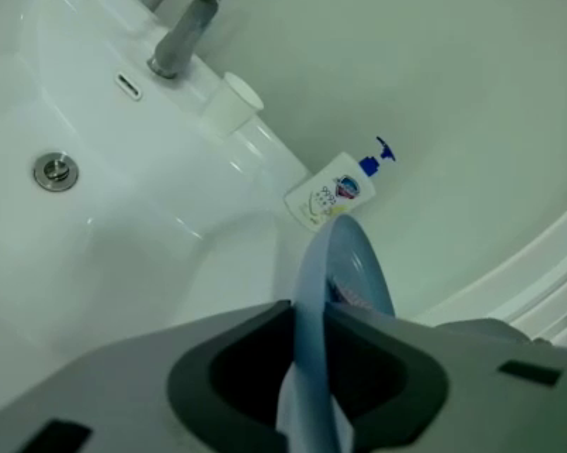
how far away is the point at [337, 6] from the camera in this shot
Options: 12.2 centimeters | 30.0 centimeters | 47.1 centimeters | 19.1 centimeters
30.0 centimeters
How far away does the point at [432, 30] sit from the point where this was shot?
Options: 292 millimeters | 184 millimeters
292 millimeters
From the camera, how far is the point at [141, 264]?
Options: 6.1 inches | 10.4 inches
10.4 inches
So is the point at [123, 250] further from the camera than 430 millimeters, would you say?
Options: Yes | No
No
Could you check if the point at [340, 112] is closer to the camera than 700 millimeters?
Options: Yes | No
Yes
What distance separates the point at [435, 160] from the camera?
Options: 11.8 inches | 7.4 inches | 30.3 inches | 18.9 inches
18.9 inches
